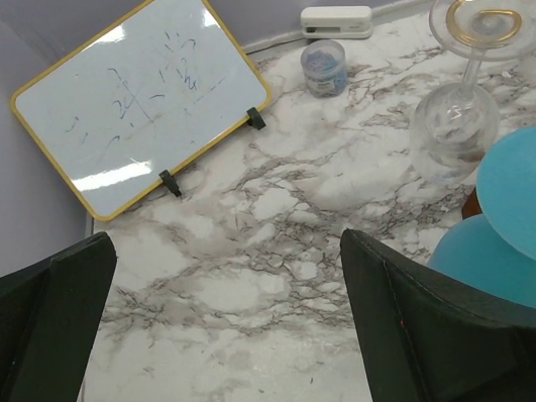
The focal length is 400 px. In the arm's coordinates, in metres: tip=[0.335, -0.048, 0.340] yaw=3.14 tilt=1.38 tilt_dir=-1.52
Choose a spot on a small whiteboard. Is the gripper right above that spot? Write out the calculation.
Small whiteboard: pixel (163, 85)
Going straight down, the gripper lands at: (316, 344)
Error right in the picture ≈ -0.169 m
Error up in the picture ≈ 0.327 m
Picture right, in the arm's axes = (cos(yaw), sin(yaw)) = (cos(3.14), sin(3.14)) = (-1.000, 0.002)
Picture up, in the arm's axes = (-sin(yaw), cos(yaw)) = (-0.002, -1.000)
Move = error right × picture right + error up × picture up = -0.169 × (-1.000, 0.002) + 0.327 × (-0.002, -1.000) = (0.168, -0.327) m
Goal = tip + move = (0.335, -0.048) + (0.168, -0.327) = (0.503, -0.375) m
Length of the move = √(0.168² + (-0.327)²) = 0.368 m
Lined up (within 0.02 m)? 0.368 ≥ 0.02, so no
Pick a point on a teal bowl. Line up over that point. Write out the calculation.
Teal bowl: pixel (471, 254)
Going straight down, the gripper lands at: (316, 344)
Error right in the picture ≈ 0.121 m
Error up in the picture ≈ 0.026 m
Picture right, in the arm's axes = (cos(yaw), sin(yaw)) = (cos(3.14), sin(3.14)) = (-1.000, 0.002)
Picture up, in the arm's axes = (-sin(yaw), cos(yaw)) = (-0.002, -1.000)
Move = error right × picture right + error up × picture up = 0.121 × (-1.000, 0.002) + 0.026 × (-0.002, -1.000) = (-0.121, -0.026) m
Goal = tip + move = (0.335, -0.048) + (-0.121, -0.026) = (0.214, -0.074) m
Length of the move = √((-0.121)² + (-0.026)²) = 0.124 m
Lined up before moving (within 0.02 m)? 0.124 ≥ 0.02, so no
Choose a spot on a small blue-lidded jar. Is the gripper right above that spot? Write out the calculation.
Small blue-lidded jar: pixel (324, 57)
Going straight down, the gripper lands at: (316, 344)
Error right in the picture ≈ 0.049 m
Error up in the picture ≈ 0.348 m
Picture right, in the arm's axes = (cos(yaw), sin(yaw)) = (cos(3.14), sin(3.14)) = (-1.000, 0.002)
Picture up, in the arm's axes = (-sin(yaw), cos(yaw)) = (-0.002, -1.000)
Move = error right × picture right + error up × picture up = 0.049 × (-1.000, 0.002) + 0.348 × (-0.002, -1.000) = (-0.050, -0.348) m
Goal = tip + move = (0.335, -0.048) + (-0.050, -0.348) = (0.285, -0.396) m
Length of the move = √((-0.050)² + (-0.348)²) = 0.352 m
Lined up (within 0.02 m)? 0.352 ≥ 0.02, so no
